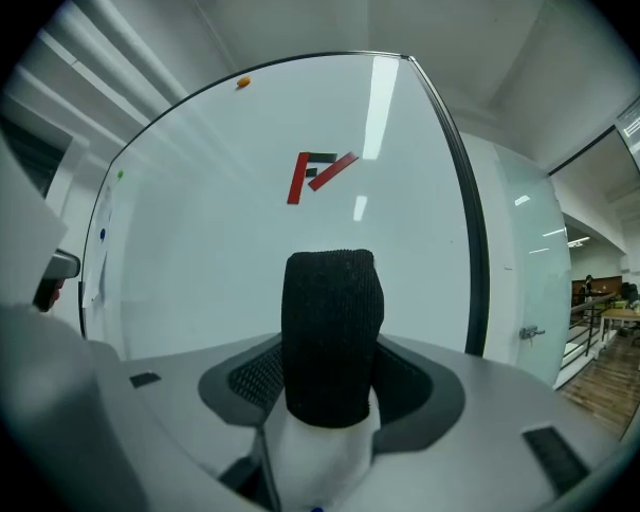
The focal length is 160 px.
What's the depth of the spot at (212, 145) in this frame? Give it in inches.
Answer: 6.6 inches
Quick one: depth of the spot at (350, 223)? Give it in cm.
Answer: 12.0 centimetres
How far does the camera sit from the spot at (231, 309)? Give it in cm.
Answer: 12.6 centimetres
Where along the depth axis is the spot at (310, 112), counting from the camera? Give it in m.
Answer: 0.149 metres
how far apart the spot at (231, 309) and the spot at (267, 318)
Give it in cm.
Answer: 3.6 centimetres
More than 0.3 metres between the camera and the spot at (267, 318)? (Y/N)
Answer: N
